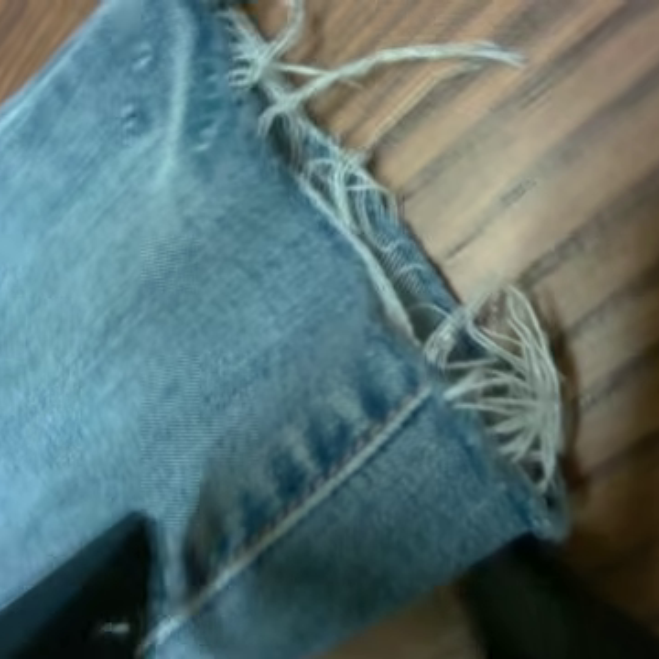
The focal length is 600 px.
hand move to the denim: Left 0.04 m; up 0.02 m; forward 0.04 m.
